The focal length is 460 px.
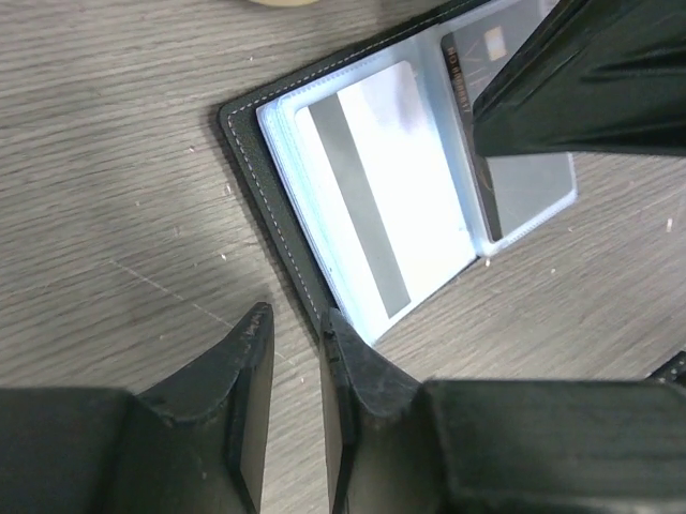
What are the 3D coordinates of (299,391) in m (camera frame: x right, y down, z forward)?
(-0.017, 0.052, 0.177)

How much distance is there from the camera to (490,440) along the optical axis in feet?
0.106

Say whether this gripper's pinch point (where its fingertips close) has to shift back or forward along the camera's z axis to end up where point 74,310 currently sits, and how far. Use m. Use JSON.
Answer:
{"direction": "back", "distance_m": 0.018}

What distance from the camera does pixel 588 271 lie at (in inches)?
10.44

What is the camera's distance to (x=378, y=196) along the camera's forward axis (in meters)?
0.170

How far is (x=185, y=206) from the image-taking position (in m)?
0.143

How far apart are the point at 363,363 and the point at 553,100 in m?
0.091

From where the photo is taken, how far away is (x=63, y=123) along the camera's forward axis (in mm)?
122

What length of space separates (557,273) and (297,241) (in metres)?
0.158

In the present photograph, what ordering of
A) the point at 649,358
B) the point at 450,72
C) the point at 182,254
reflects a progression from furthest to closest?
the point at 649,358 > the point at 450,72 > the point at 182,254

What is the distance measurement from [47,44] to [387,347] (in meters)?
0.158

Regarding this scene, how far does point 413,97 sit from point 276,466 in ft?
0.486

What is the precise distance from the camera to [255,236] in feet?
0.516

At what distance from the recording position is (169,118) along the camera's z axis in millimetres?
137

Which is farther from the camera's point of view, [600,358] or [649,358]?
[649,358]

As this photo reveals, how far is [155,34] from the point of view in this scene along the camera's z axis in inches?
5.15

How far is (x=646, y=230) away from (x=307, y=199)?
0.235 metres

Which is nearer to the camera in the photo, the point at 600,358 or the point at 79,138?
the point at 79,138

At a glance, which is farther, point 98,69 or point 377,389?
point 98,69

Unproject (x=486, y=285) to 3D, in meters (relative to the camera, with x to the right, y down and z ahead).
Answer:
(0.066, 0.013, 0.223)

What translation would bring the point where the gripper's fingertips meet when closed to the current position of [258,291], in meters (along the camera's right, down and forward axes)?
(-0.014, -0.007, 0.013)

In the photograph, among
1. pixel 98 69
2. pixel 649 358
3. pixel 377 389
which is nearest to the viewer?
pixel 377 389

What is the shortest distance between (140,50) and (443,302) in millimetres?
153

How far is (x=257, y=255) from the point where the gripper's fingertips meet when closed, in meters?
0.026

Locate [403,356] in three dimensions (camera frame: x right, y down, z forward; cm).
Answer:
(2.6, 4.3, 20.2)

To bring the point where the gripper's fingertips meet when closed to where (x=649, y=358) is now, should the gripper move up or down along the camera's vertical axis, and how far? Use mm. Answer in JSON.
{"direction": "down", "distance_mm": 47}

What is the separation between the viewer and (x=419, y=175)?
0.584ft
